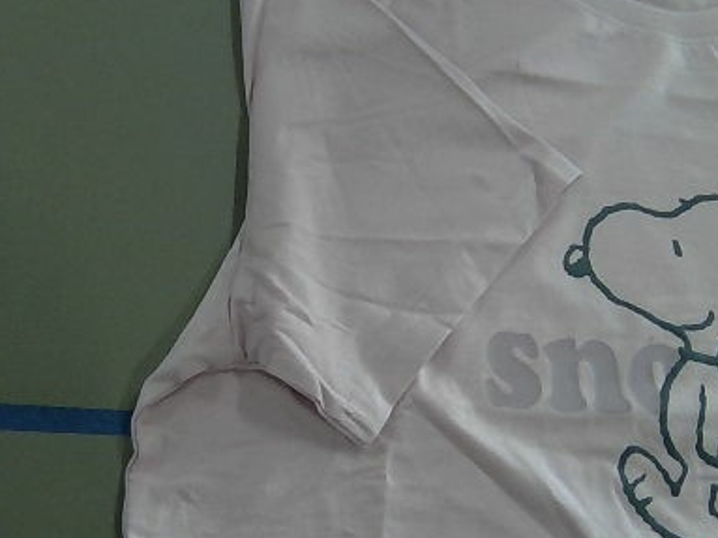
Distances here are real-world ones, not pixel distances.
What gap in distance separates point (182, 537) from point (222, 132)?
174mm

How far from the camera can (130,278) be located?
354mm

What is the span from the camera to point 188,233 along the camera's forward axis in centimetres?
36.7

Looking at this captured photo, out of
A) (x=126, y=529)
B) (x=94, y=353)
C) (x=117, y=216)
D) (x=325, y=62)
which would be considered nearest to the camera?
(x=126, y=529)

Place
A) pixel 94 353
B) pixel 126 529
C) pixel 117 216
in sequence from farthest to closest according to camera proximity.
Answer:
pixel 117 216 > pixel 94 353 > pixel 126 529

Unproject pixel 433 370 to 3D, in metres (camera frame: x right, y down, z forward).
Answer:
(0.032, 0.043, 0.371)

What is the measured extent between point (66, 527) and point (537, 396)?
200mm

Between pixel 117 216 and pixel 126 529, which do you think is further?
pixel 117 216

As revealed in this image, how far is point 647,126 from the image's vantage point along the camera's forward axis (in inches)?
17.43

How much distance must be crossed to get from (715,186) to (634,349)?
0.103m

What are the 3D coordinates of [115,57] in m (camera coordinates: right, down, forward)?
(-0.107, -0.093, 0.386)

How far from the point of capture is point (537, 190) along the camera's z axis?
1.358 feet

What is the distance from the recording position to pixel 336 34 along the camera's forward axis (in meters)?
0.417

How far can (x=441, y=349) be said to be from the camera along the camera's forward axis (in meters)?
0.376

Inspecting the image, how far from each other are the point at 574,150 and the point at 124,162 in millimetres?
211

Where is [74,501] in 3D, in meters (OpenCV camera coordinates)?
(-0.107, 0.087, 0.320)

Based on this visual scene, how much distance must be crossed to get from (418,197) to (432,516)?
14.1 centimetres

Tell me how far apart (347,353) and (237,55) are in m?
0.147

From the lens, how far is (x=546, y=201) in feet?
1.355

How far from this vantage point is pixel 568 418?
378mm

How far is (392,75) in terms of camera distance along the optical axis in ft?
1.368

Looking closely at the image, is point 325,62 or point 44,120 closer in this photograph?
point 44,120

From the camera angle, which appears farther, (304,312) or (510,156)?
(510,156)
